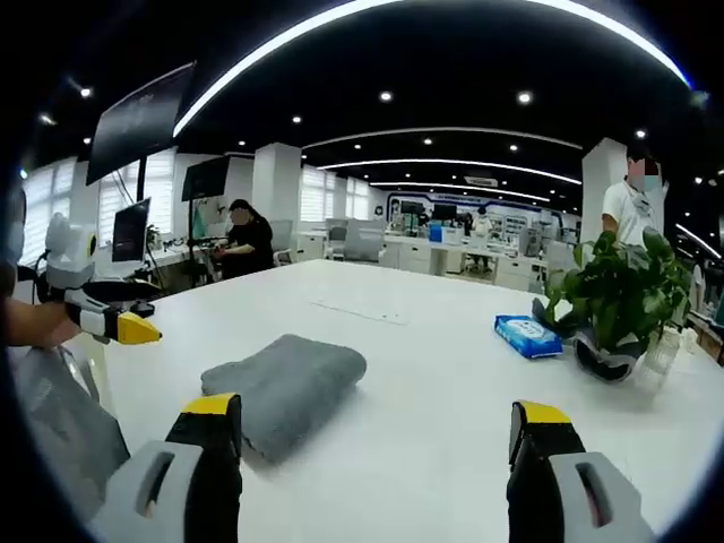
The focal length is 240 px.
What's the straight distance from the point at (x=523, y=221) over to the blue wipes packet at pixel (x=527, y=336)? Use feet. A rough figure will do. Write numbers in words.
twenty feet
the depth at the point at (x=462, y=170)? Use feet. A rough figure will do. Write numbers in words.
seventeen feet
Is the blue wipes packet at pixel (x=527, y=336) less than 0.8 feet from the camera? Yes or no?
no
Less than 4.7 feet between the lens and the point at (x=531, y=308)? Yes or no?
yes
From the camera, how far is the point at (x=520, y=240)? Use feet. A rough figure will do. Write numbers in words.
ten feet
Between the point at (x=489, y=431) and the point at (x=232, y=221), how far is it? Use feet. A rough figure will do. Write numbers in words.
eight feet
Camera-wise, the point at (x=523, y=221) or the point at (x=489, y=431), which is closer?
the point at (x=489, y=431)
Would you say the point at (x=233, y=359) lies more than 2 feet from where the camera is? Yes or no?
no
